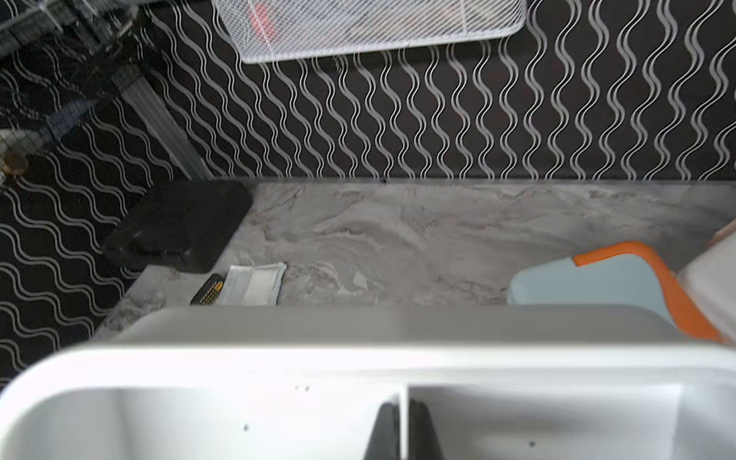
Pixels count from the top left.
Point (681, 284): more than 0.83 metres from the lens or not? No.
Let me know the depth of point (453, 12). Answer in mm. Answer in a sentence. From the lens, point (453, 12) is about 443 millimetres away.
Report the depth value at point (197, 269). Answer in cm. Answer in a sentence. Point (197, 269) appears at a camera distance of 74.4 centimetres.
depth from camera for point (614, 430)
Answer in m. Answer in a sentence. The camera is separated from point (614, 430) by 0.111 metres.
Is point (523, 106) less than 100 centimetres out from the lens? Yes.
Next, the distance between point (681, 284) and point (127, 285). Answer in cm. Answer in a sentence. The vector from point (681, 284) to point (127, 285) has a length of 95.7 centimetres.
